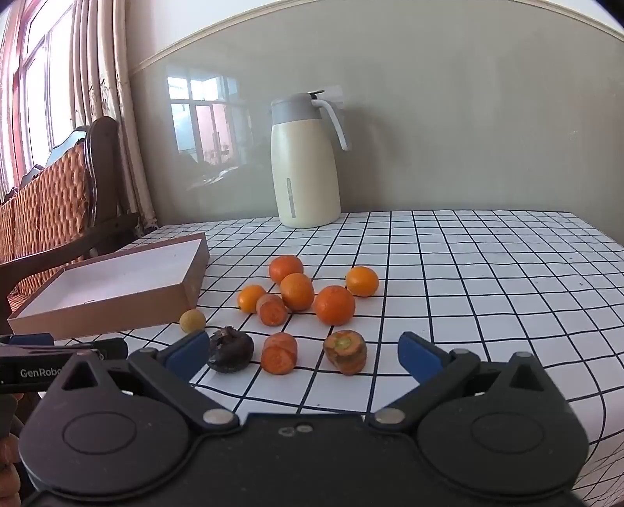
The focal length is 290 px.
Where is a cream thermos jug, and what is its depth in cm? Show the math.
Location: (302, 153)
Endpoints: (271, 162), (334, 157)
Size in the image = √((334 − 271)² + (162 − 157)²) = 63 px
Actual size ≈ 12.4 cm
Depth = focal length × actual size / size in the image = 290 × 12.4 / 63 = 57.1 cm
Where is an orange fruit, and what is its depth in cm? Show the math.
Location: (334, 303)
Endpoints: (320, 320), (348, 291)
Size in the image = √((348 − 320)² + (320 − 291)²) = 40 px
Actual size ≈ 3.8 cm
Depth = focal length × actual size / size in the image = 290 × 3.8 / 40 = 27.6 cm
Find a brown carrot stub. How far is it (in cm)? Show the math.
Location: (278, 360)
Endpoints: (262, 351), (297, 355)
Size in the image = √((297 − 262)² + (355 − 351)²) = 35 px
Actual size ≈ 2.7 cm
Depth = focal length × actual size / size in the image = 290 × 2.7 / 35 = 22.4 cm
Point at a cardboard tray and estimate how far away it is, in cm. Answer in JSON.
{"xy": [105, 302], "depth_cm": 28.3}
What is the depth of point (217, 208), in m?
0.780
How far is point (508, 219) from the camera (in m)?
0.475
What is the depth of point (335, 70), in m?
0.549
